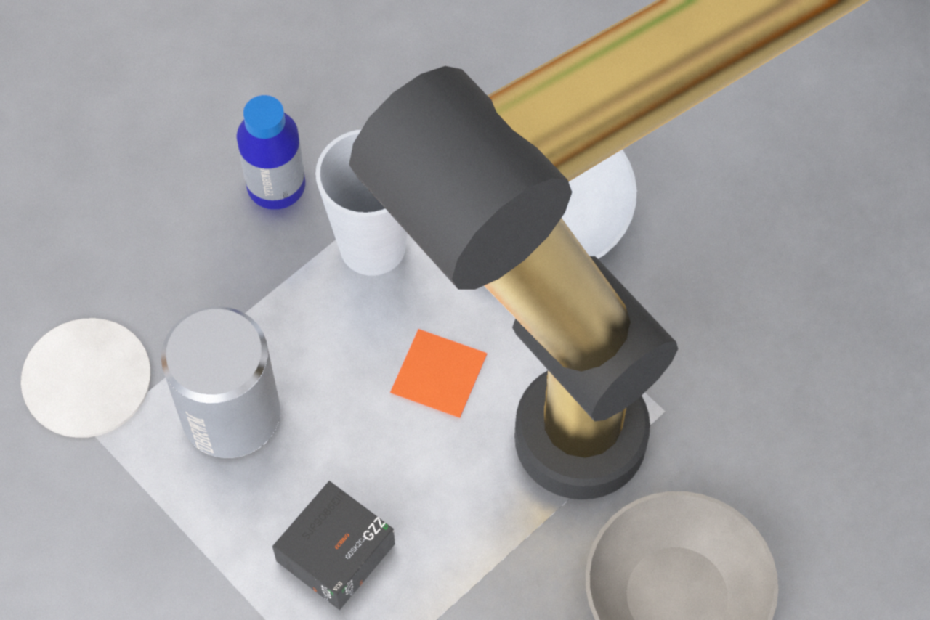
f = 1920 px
From the look of it, the can seen at (221, 381) is 1.32 m from the camera.
Measured from the camera, the tile seen at (439, 373) is 1.44 m away.
Relative to the camera, the bottle seen at (270, 154) sits at a depth of 1.44 m.
The range from the camera to the coaster seen at (86, 377) is 1.44 m.
The camera is separated from the spot at (300, 545) by 1.34 m.
